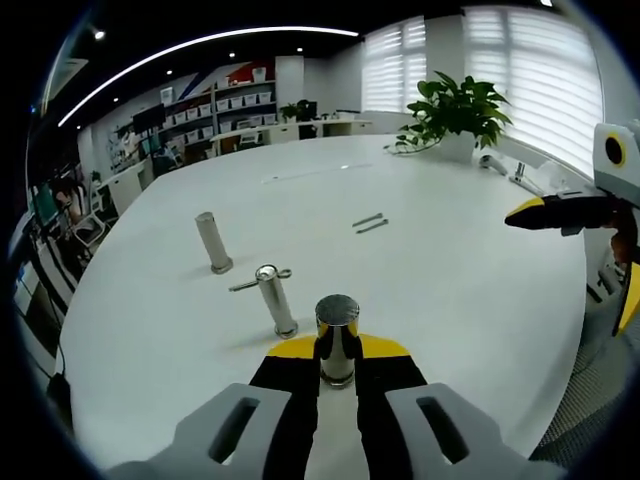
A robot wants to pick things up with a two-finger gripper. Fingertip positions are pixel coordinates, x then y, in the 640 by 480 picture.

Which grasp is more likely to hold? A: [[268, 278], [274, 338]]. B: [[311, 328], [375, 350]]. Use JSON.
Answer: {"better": "A", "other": "misses"}

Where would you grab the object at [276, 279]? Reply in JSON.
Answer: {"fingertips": [[250, 293], [297, 313]]}

